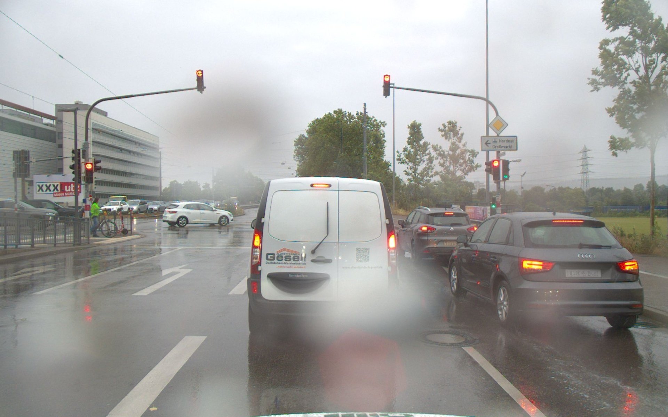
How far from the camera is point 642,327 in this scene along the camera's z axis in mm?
6705

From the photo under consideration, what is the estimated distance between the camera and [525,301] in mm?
6587

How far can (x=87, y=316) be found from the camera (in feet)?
74.9

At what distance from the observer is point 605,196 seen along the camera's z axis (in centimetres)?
2250

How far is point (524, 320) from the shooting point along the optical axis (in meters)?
6.70

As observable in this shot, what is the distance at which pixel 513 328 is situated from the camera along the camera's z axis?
6.87 meters

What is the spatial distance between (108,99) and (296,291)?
1989 centimetres

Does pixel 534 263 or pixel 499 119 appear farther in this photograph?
pixel 499 119

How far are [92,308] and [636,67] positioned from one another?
70.6 ft

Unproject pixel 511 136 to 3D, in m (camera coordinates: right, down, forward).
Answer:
(7.23, -2.74, 23.57)

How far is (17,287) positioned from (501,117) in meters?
18.6

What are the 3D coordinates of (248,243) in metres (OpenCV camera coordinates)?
(-0.99, 0.40, 6.14)

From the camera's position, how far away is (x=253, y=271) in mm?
6145

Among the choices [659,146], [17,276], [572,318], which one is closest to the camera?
[572,318]

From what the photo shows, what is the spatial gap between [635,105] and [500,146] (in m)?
6.34

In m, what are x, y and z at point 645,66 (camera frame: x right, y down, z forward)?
(9.35, -4.05, 17.18)

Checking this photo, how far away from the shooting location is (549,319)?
22.0 ft

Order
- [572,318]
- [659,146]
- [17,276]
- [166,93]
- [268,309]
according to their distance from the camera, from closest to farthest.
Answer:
[268,309]
[572,318]
[17,276]
[659,146]
[166,93]

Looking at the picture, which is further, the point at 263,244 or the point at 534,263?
the point at 534,263

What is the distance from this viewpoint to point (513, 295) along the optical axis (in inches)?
276

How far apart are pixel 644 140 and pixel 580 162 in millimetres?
5331

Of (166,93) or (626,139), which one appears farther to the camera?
(166,93)

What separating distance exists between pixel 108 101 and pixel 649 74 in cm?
1991
